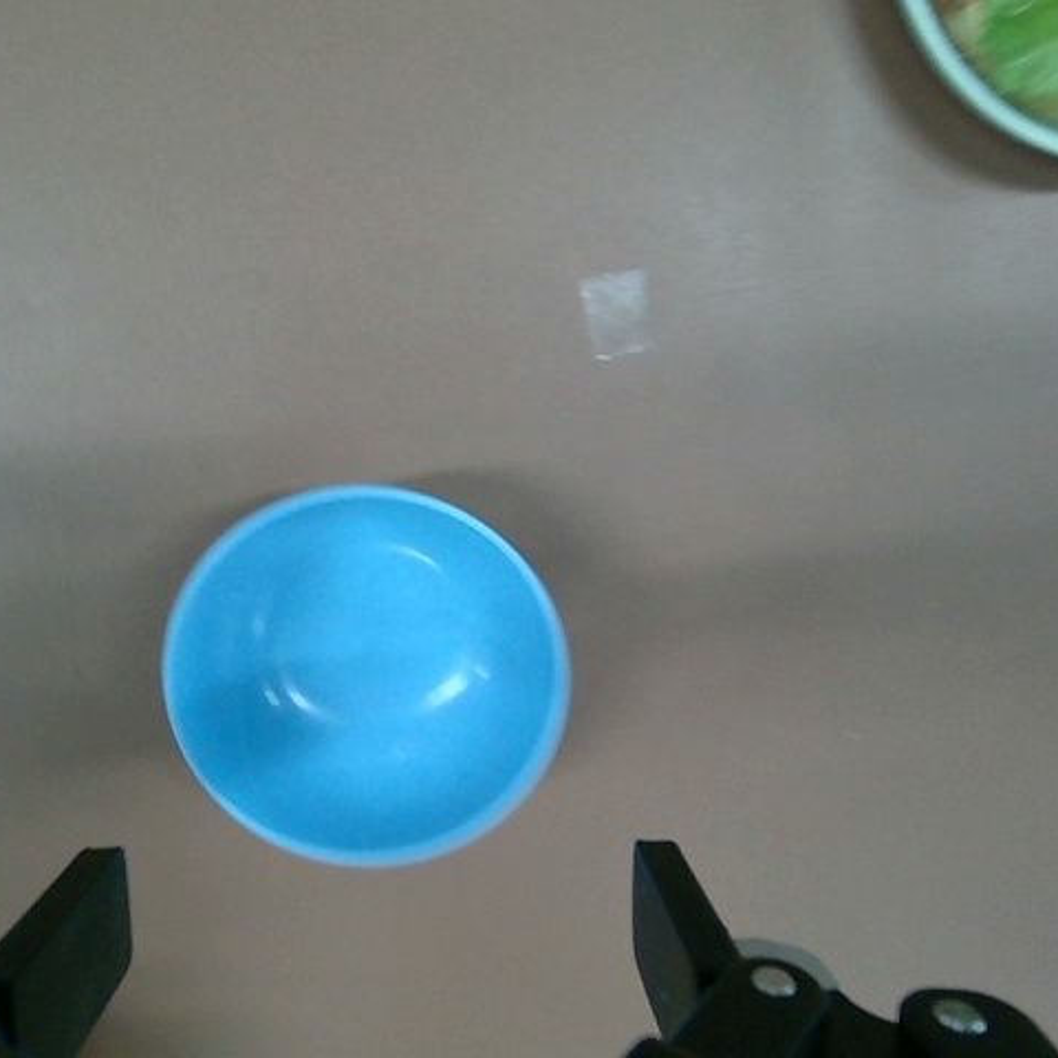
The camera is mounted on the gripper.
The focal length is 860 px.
I want to know how far the bowl @ (366, 655) is from the camera.
[A] 20.7cm
[B] 53.6cm
[C] 33.3cm
[D] 12.9cm
Answer:
C
How wide is the bowl @ (366, 655), so I know how far to open the claw?
[A] 13.6cm
[B] 47.3cm
[C] 25.4cm
Answer:
A
